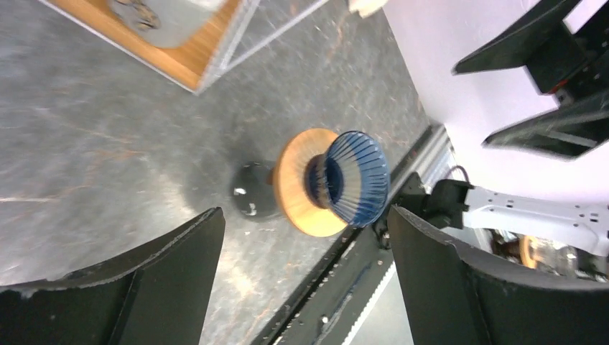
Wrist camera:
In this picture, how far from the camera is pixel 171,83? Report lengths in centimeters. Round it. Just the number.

39

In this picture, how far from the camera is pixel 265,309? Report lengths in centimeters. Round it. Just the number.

45

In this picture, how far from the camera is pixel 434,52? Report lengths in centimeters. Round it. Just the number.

74

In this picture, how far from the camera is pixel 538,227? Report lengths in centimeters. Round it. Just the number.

48

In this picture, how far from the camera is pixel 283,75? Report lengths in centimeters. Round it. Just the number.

50

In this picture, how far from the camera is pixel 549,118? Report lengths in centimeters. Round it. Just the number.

24

